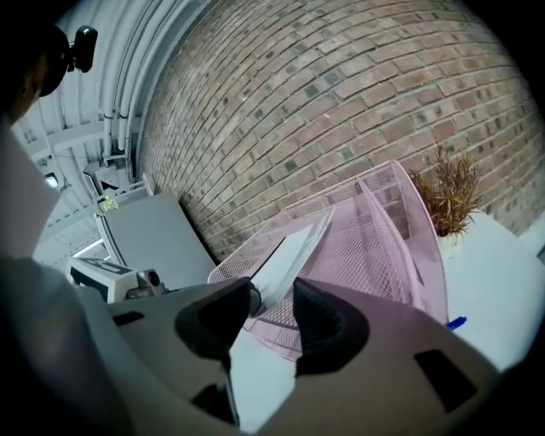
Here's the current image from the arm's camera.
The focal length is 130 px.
What's the camera's distance to the spot at (161, 215)?
Answer: About 66.3 centimeters.
What's the camera's distance to the spot at (168, 169)?
Answer: About 81.2 centimeters.
What's the camera's distance to the spot at (226, 202)?
Answer: About 64.3 centimeters.
